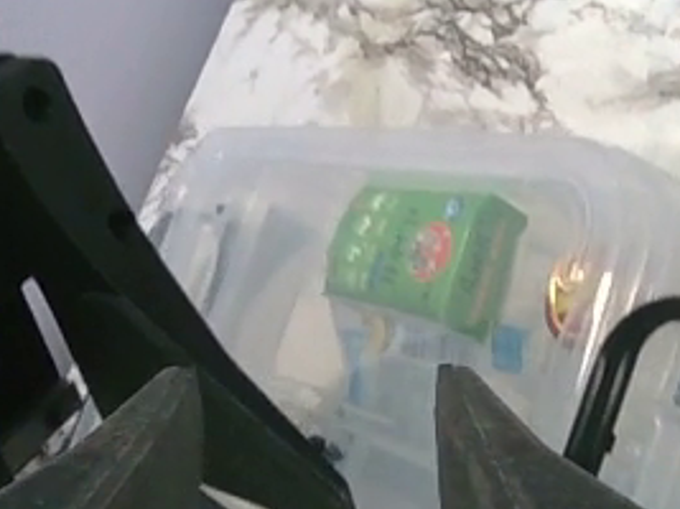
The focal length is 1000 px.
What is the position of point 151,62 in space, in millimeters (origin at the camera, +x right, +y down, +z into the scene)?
(-145, -148, 774)

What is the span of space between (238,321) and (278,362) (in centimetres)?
3.2

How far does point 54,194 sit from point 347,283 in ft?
0.28

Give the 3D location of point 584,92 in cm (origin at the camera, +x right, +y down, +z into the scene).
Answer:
(10.1, -6.7, 41.1)

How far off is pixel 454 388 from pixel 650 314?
70mm

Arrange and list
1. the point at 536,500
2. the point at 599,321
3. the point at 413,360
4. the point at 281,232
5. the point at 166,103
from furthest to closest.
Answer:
1. the point at 166,103
2. the point at 281,232
3. the point at 413,360
4. the point at 599,321
5. the point at 536,500

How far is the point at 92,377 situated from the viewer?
239 mm

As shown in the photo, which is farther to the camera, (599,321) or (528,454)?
(599,321)

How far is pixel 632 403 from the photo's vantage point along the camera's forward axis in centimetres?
18.6

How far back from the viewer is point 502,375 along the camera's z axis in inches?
8.47

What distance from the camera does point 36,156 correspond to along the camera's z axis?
214 mm

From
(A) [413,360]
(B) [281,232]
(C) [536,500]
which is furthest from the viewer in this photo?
(B) [281,232]

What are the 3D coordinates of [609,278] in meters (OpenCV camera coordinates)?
(0.053, 0.005, 0.195)

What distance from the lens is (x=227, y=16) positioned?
79.6 centimetres

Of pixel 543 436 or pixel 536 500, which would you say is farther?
pixel 543 436

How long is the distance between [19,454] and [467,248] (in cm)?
12.1

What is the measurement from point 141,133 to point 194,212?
1.454ft

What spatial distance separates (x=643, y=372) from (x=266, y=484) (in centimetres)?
8.7

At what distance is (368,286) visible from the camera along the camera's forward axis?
263 millimetres

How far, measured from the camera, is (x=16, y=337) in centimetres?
25.2

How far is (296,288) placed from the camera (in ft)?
0.95

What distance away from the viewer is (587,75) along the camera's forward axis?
16.27 inches

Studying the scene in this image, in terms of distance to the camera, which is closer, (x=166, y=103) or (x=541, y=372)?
(x=541, y=372)
